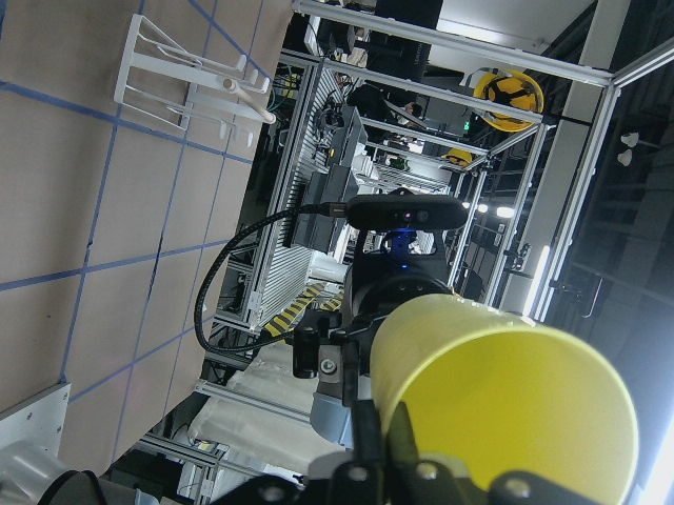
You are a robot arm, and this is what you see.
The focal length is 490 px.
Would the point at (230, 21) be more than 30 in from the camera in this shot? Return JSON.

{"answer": true}

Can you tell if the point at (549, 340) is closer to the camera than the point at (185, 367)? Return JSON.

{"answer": true}

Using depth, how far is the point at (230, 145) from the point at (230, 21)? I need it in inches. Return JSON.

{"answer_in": 11.8}

